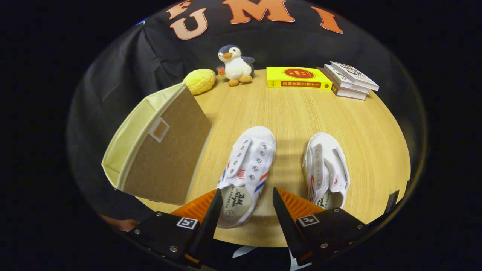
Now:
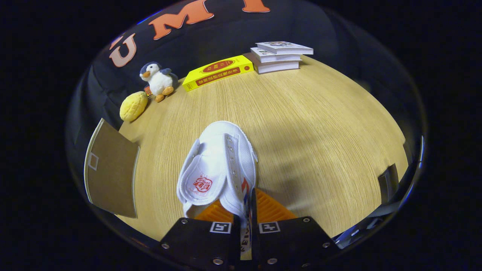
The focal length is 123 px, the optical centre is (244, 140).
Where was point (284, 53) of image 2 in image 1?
[359, 84]
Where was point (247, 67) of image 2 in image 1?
[326, 85]
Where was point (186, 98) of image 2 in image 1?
[268, 94]
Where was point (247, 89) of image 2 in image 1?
[331, 107]
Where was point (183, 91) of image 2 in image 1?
[263, 85]
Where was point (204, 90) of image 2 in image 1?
[288, 92]
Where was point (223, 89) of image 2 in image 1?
[310, 99]
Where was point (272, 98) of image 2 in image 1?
[349, 123]
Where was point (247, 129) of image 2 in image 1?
hidden
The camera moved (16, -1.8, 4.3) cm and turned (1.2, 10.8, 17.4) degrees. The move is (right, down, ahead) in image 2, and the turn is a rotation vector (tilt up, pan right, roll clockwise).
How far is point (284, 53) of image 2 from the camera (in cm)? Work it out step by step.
In image 1: (359, 84)
Lens distortion: too large to triangulate
Estimated depth ≈ 30.4 cm
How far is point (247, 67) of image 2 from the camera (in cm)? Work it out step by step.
In image 1: (326, 85)
Lens distortion: too large to triangulate
Estimated depth ≈ 37.5 cm
